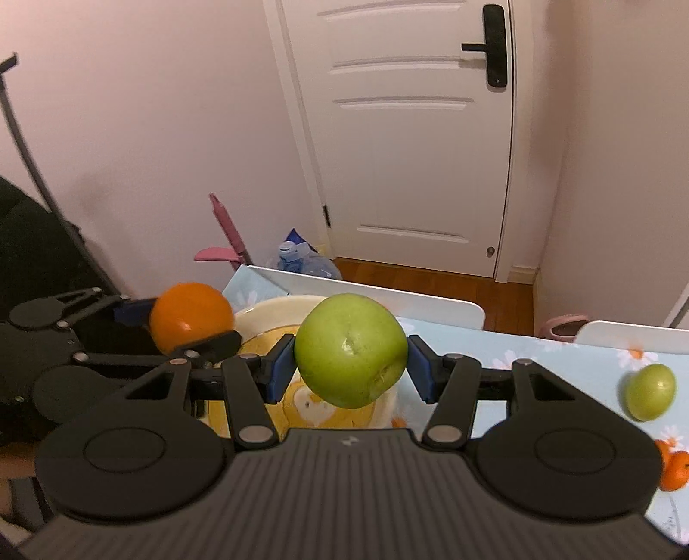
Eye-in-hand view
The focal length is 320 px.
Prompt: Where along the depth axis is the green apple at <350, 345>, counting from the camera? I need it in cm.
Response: Around 11.6 cm.

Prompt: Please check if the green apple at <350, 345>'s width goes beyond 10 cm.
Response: no

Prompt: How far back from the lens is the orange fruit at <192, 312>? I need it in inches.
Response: Maybe 7.0 in.

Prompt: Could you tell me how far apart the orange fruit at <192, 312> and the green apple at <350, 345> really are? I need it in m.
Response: Straight line: 0.115 m.

